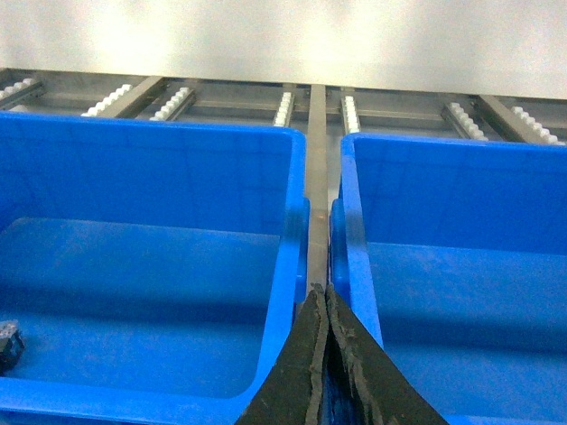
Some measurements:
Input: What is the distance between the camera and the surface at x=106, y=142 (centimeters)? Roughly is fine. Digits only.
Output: 44
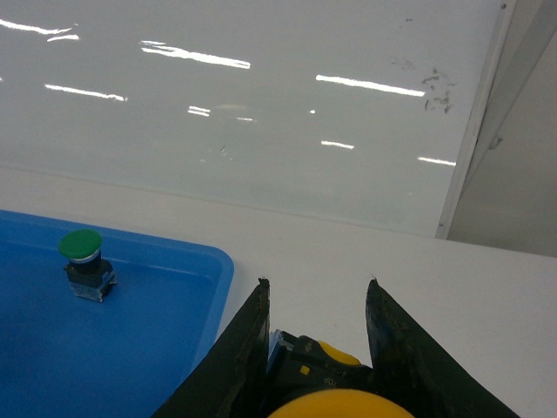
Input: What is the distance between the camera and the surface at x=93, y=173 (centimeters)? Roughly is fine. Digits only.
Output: 56
